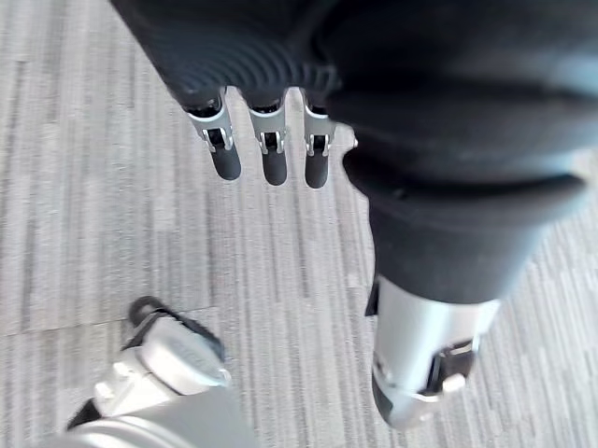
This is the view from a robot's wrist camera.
The distance between the lens and the spot at pixel (139, 240) is 20.9 inches.
Checking the spot at pixel (25, 63) against the spot at pixel (577, 315), the farther from the camera turns out to be the spot at pixel (577, 315).
The z-distance from the camera to the spot at pixel (310, 202) is 27.6 inches.
The real-world distance between the spot at pixel (25, 63) and the spot at pixel (166, 173) is approximately 11.8 inches.
The direct distance between the spot at pixel (139, 240) and the spot at pixel (577, 315) works out to 64.1 inches.
Of the spot at pixel (220, 415) and the spot at pixel (231, 294), the more distant from the viewpoint is the spot at pixel (231, 294).
The photo places the spot at pixel (166, 173) at a depth of 22.5 inches.
